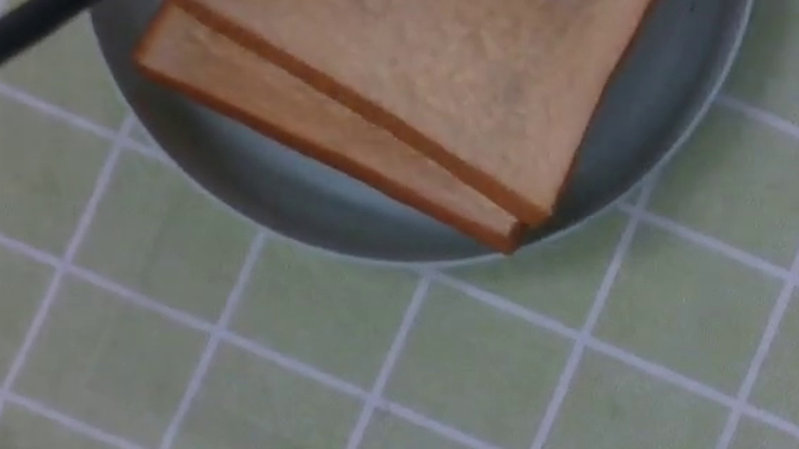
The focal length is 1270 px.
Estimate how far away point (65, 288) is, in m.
0.366
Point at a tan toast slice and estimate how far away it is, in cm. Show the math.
Location: (184, 58)
Edges: (147, 32), (511, 249)
Span in the image = √((511 − 147)² + (249 − 32)²) = 424 px
Real span ≈ 11.5 cm
Depth = focal length × real span / span in the image = 1270 × 11.5 / 424 = 34.4 cm
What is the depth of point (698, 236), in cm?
36.3
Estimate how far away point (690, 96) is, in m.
0.353
